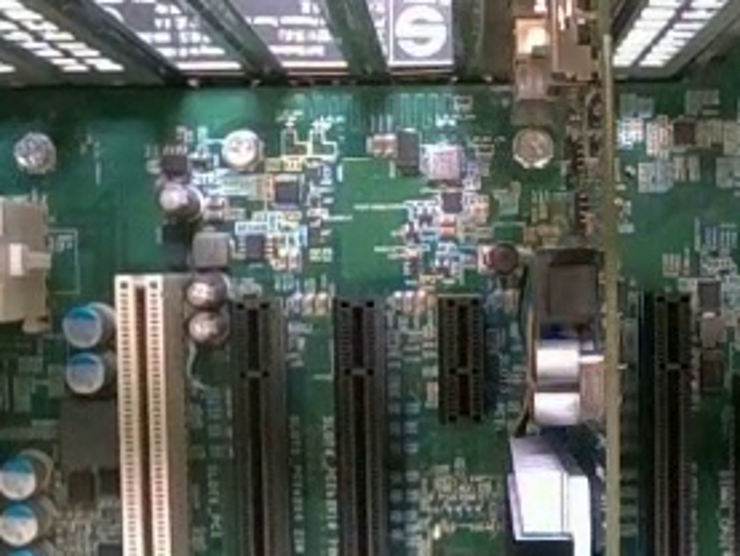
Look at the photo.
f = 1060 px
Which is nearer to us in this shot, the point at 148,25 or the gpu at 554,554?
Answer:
In the depth comparison of the point at 148,25 and the gpu at 554,554, the closer one is the gpu at 554,554.
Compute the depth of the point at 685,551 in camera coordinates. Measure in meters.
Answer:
Looking through the camera, the point at 685,551 is about 0.205 m away.
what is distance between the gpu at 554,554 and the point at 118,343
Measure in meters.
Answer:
From the gpu at 554,554 to the point at 118,343 it is 0.106 m.
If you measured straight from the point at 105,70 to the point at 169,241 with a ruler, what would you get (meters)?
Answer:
A straight line from the point at 105,70 to the point at 169,241 would be 0.035 m long.
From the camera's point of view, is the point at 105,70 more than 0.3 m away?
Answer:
No
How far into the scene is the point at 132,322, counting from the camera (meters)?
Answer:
The image puts the point at 132,322 at a depth of 0.205 m.
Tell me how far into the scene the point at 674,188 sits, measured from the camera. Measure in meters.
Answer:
The z-distance from the camera to the point at 674,188 is 0.208 m.
